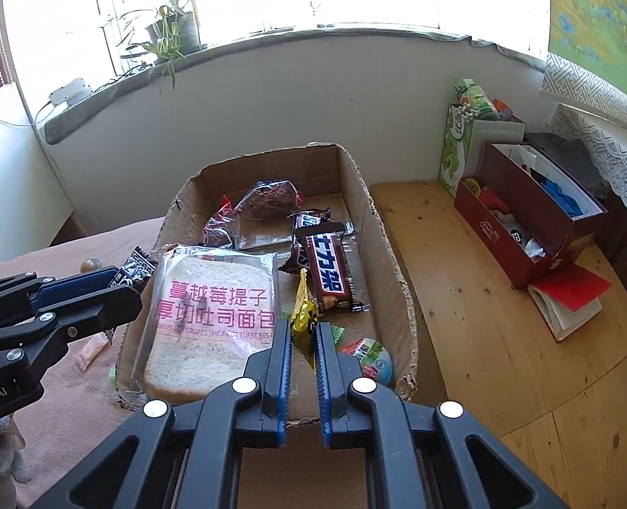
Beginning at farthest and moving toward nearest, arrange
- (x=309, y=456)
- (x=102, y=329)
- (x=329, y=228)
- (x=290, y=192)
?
(x=290, y=192), (x=329, y=228), (x=309, y=456), (x=102, y=329)

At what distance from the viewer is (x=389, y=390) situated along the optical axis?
7.7cm

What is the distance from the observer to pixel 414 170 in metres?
0.767

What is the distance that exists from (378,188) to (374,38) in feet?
1.354

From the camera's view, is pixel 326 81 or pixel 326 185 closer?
pixel 326 185

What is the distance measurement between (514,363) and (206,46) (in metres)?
0.912

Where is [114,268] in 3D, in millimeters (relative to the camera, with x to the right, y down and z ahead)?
(-110, 7, 130)

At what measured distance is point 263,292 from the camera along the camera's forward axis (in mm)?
185

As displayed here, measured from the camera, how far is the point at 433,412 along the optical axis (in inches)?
2.66

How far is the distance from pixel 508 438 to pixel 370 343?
38.7 centimetres

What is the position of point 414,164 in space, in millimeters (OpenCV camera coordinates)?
(291, -257, 752)

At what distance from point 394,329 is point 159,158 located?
2.394ft

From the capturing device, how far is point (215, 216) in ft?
0.833

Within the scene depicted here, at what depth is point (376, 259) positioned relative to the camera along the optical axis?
20.1 centimetres

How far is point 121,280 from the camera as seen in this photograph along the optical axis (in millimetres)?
121

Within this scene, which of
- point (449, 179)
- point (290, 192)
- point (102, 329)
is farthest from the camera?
point (449, 179)

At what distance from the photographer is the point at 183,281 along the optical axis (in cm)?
17.2

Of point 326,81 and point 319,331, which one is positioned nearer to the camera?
point 319,331

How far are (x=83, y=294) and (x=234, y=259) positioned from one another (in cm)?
10.6

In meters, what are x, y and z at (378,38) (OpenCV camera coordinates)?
(0.154, -0.490, 0.500)

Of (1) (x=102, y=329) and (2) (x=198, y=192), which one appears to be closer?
(1) (x=102, y=329)

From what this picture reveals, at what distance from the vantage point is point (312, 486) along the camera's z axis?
131 mm

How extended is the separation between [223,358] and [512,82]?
0.915 m
